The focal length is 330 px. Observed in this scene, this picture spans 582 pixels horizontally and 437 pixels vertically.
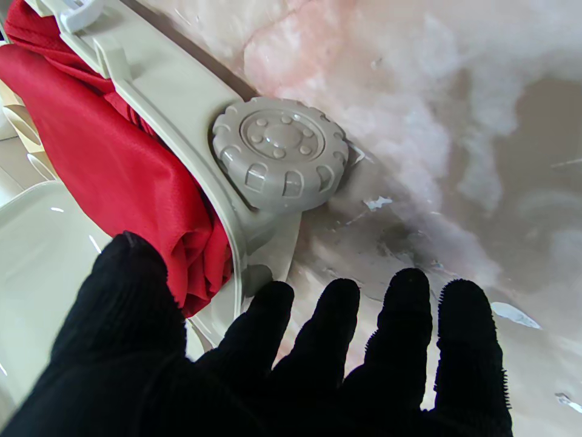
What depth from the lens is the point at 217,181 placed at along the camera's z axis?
11.9cm

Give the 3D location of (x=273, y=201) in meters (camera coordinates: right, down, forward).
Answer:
(-0.007, -0.006, 0.122)

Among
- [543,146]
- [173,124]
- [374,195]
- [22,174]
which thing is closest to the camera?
[543,146]

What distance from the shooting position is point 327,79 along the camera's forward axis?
0.143 meters

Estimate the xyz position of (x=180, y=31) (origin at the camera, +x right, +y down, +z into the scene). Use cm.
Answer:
(-6.5, -11.0, 19.2)

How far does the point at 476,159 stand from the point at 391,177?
0.034 m

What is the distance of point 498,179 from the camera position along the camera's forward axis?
0.388 ft

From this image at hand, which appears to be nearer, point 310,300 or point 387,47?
point 387,47

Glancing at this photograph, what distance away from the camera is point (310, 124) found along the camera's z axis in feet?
0.461

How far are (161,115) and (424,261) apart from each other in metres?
0.130

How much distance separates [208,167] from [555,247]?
4.76 inches

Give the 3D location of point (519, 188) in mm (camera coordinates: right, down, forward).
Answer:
(74, -10, 115)

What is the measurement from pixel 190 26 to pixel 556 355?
232 millimetres

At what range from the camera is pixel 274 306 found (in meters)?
0.128

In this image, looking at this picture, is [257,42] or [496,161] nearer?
[496,161]

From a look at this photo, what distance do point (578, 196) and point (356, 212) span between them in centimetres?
8.3

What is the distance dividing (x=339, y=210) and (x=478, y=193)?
0.067 m

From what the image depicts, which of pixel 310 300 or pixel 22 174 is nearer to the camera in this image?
pixel 310 300

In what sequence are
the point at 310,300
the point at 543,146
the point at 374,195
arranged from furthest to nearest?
the point at 310,300, the point at 374,195, the point at 543,146

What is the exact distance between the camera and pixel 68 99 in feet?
0.532

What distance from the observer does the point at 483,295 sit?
117mm

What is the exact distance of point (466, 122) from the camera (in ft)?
0.379

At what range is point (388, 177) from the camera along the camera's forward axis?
147mm
